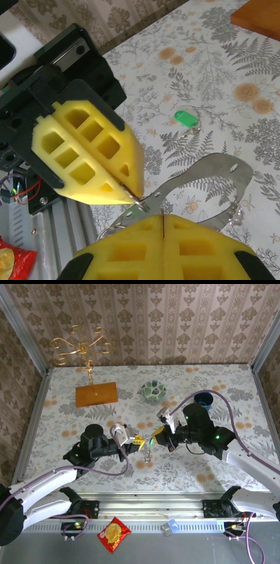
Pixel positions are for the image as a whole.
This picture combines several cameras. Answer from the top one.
Operator: Which is the closer of the two, the surface at (106, 109) or the surface at (101, 30)?
Robot: surface at (106, 109)
Operator: By how much does the camera's distance to the surface at (169, 202) exceed its distance to the surface at (48, 127) (inches)?
Robot: 7.9
Operator: What's the spatial distance between the surface at (169, 202) and the surface at (106, 109) (inches)?
Robot: 9.2
Operator: What is the depth value of the surface at (133, 250) (inches)?
Robot: 2.9
Operator: Work out how far the surface at (133, 250) is from the surface at (224, 228). (Unit: inches)
Robot: 9.6
Operator: the depth at the surface at (39, 231) (inches)?
Robot: 15.4
